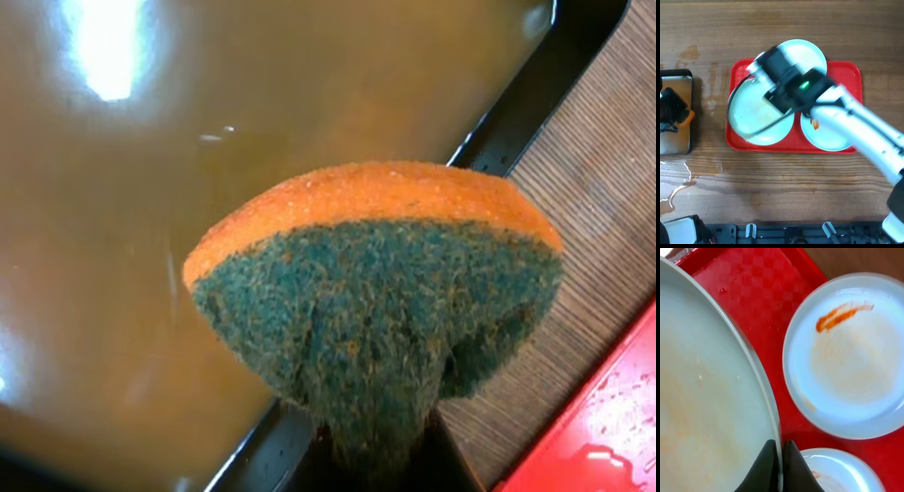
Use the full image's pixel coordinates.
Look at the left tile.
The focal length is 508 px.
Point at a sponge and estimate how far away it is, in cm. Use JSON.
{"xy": [376, 288], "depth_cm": 6.6}
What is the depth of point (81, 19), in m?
0.161
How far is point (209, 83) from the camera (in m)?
0.173
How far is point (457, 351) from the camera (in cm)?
7.6
